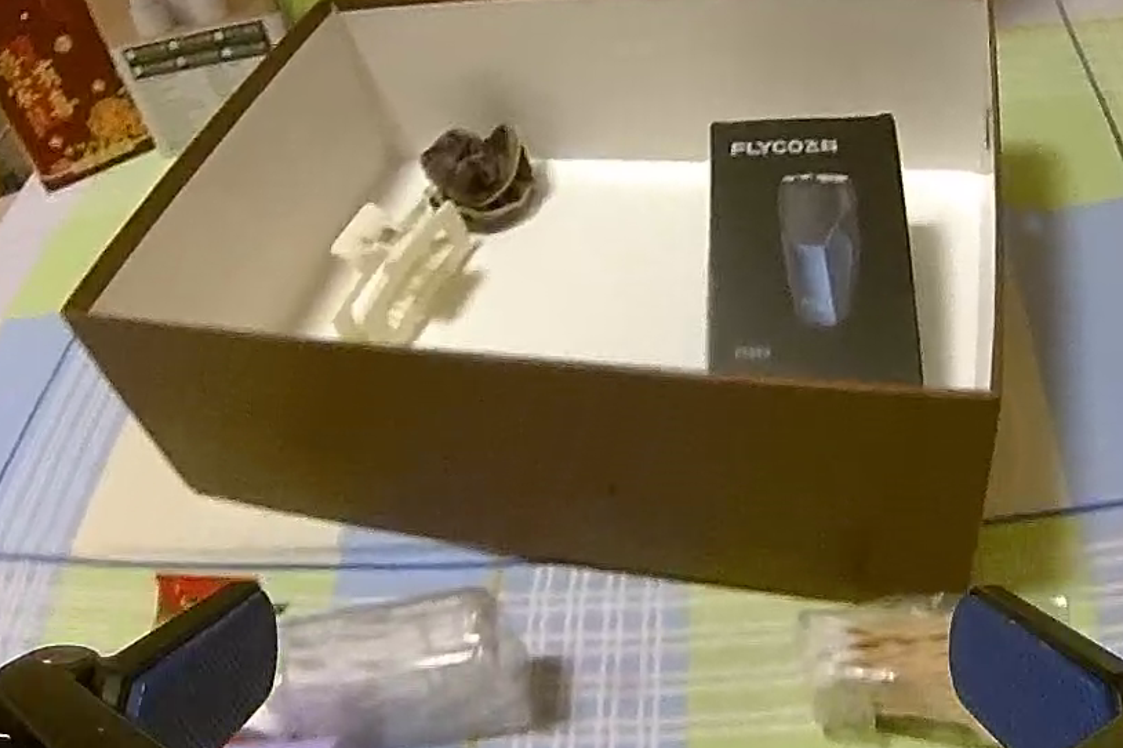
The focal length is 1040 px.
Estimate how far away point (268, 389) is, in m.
0.346
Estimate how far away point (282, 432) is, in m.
0.369
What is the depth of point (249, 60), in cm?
58.2
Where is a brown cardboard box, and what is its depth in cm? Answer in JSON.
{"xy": [559, 416], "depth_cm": 30.8}
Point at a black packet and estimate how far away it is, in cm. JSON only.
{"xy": [811, 279], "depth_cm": 37.8}
